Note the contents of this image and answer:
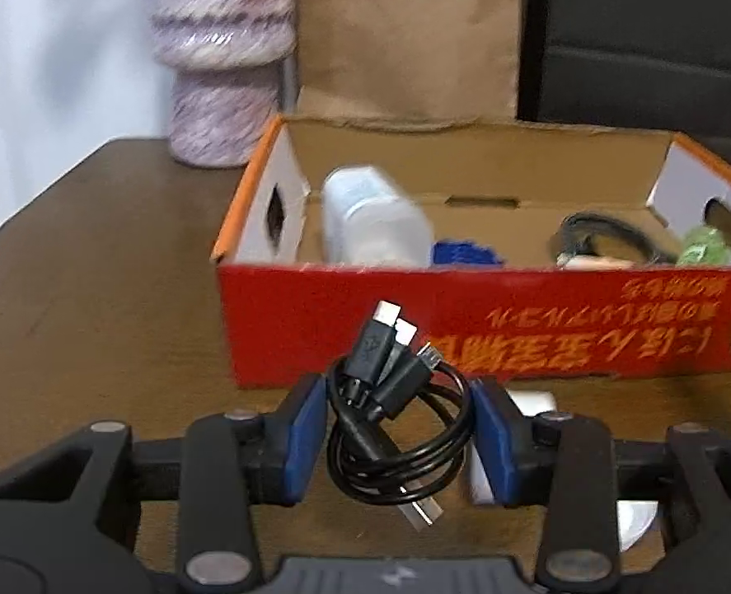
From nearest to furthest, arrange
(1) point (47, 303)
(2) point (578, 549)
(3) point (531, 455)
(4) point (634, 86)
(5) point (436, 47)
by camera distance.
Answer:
(2) point (578, 549) < (3) point (531, 455) < (1) point (47, 303) < (4) point (634, 86) < (5) point (436, 47)

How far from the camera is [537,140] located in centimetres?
45.8

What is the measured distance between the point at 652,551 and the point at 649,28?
1.386ft

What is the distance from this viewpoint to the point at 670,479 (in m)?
0.090

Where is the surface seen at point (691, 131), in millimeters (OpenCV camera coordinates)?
(292, -144, 483)

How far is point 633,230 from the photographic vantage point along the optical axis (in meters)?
0.418

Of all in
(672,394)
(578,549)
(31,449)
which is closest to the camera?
(578,549)

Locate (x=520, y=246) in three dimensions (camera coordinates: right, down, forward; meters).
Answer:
(0.111, -0.035, 0.430)

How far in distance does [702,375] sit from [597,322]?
0.085 m

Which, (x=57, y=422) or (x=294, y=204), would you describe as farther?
(x=294, y=204)

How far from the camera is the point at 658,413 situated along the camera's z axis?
276mm

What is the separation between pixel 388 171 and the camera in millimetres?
474

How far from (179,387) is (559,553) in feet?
0.838

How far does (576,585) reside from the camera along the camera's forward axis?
0.192 feet

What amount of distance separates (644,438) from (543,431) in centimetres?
19.3

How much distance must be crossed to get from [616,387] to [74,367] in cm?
28.1

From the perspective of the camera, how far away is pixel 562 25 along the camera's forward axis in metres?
0.452

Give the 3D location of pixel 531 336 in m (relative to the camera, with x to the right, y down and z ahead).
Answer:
(0.076, 0.019, 0.277)

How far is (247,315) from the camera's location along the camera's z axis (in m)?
0.268

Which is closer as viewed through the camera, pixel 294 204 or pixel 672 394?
pixel 672 394

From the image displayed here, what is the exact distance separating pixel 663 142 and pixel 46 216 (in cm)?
51.4

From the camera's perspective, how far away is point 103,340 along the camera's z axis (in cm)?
32.2

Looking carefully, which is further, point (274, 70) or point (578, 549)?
point (274, 70)
